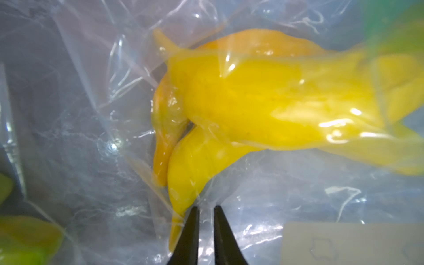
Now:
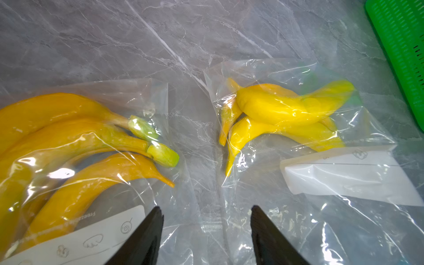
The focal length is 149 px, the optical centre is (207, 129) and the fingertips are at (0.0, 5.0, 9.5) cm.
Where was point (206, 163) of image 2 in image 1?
[141, 224]
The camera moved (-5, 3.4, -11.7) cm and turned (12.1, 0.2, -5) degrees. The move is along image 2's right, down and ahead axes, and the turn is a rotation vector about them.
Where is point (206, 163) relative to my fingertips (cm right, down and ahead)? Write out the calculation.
In image 1: (141, 224)
Lens distortion: small
Corrected for the turn = (141, 224) rotated by (-12.1, -0.2, 5) degrees = (117, 268)
Parallax in y = 268 - 163 = 105 px
Pixels from centre = 268 - 129 = 139 px
Depth = (focal length * move down - pixels from centre * move ahead) / parallax = (149 * 3.4 - 139 * (-11.7)) / 105 = (506.6 - (-1626.3)) / 105 = 2132.9 / 105 = 20.3 cm
Right of the camera ~ -0.2 cm
Down from the camera ~ 4.3 cm
Offset = (right, down, depth) - fingertips = (-0.2, 4.3, 20.3) - (0.0, 5.0, 9.5) = (-0.2, -0.7, 10.8) cm
Is that point where the fingertips would close? no
